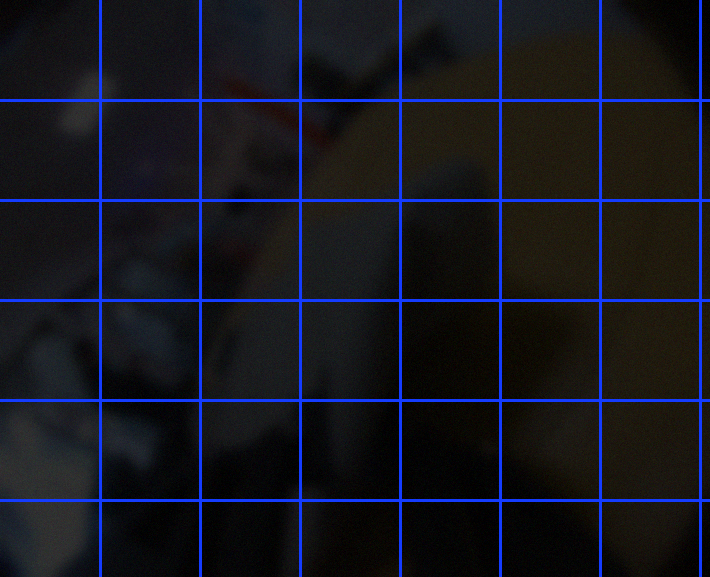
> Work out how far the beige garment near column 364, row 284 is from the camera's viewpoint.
around 8.5 cm
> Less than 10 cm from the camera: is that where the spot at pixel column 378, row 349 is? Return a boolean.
true
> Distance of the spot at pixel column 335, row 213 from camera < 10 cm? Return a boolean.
false
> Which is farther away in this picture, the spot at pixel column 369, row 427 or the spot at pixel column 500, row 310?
the spot at pixel column 500, row 310
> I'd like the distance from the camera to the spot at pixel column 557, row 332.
around 8.4 cm
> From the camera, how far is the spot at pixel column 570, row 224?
around 9.2 cm
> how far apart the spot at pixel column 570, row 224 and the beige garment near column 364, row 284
around 10.7 cm
